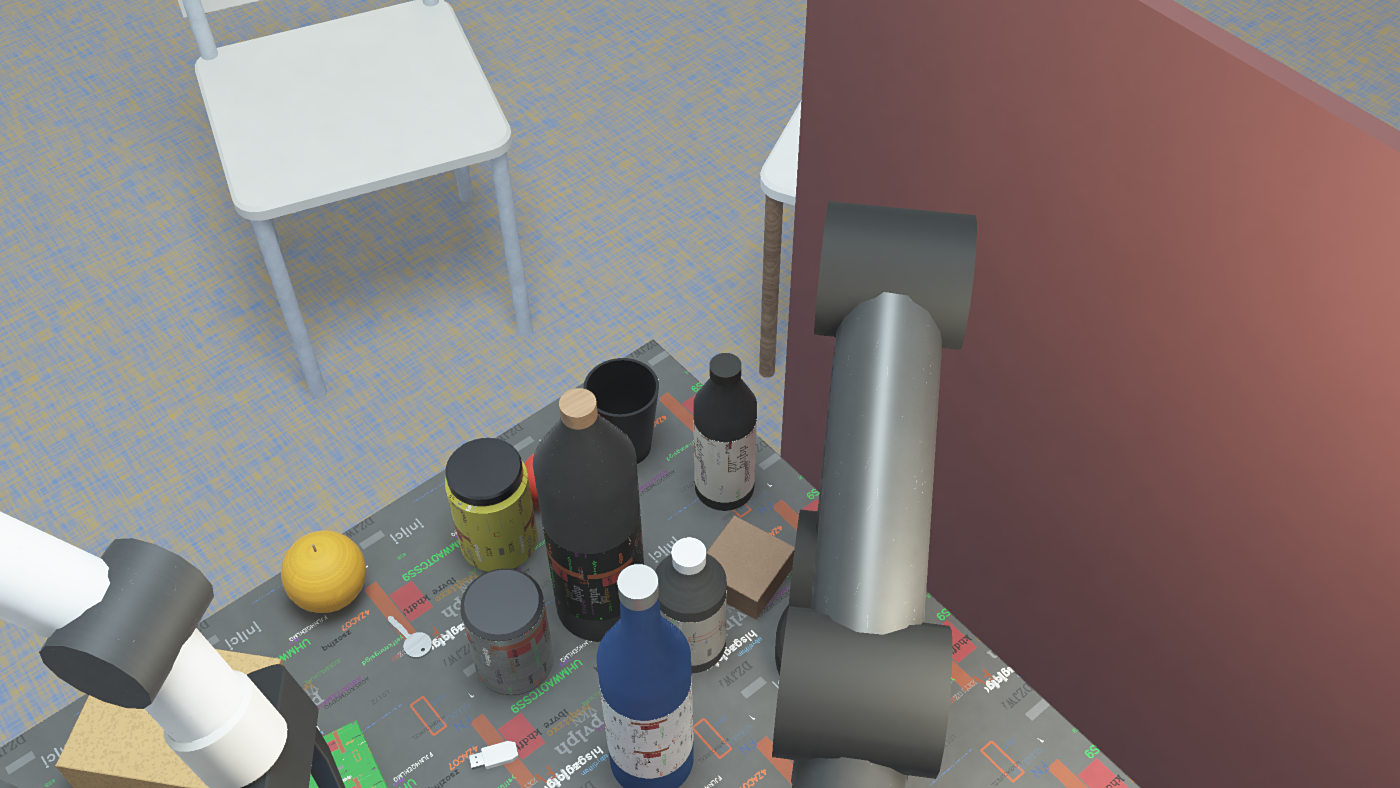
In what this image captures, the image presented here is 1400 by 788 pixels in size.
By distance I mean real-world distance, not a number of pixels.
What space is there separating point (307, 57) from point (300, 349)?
0.485 metres

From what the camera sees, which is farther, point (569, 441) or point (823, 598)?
point (569, 441)

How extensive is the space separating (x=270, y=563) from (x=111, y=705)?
1.054 metres

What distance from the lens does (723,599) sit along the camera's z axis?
1286 mm

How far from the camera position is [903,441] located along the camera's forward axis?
3.231 ft

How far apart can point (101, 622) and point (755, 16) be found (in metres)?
2.715

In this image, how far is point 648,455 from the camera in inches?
59.61

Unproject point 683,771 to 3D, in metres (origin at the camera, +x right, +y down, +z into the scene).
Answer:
(-0.015, 0.332, 1.269)

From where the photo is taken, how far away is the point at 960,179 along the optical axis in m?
1.399

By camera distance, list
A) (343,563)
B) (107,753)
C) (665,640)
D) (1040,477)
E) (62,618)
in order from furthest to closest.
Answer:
(1040,477) → (343,563) → (107,753) → (665,640) → (62,618)

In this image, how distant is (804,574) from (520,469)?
0.304m

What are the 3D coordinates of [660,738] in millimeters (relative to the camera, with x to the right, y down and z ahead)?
(-33, 284, 1190)

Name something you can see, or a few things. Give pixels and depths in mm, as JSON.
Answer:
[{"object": "jar", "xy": [491, 504], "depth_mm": 1335}, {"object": "cup", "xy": [626, 396], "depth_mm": 1503}]

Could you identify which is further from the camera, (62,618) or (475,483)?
(475,483)

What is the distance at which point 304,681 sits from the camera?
1.352 metres

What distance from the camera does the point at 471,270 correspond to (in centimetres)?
272.0

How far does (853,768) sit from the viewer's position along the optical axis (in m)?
0.930

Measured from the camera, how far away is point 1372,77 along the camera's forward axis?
3.053 m
